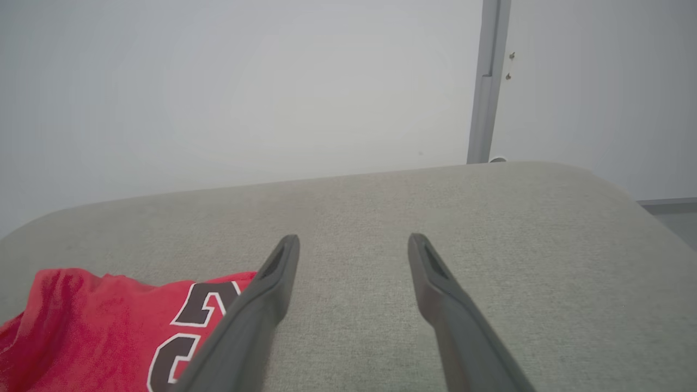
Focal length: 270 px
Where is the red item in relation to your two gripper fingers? It is on the grey-beige surface, next to and partly behind your left finger.
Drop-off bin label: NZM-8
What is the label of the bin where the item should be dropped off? NZM-8
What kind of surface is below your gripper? A flat, grey-beige surface
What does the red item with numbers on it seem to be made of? It seems to be made of soft fabric.
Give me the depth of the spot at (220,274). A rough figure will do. 286 mm
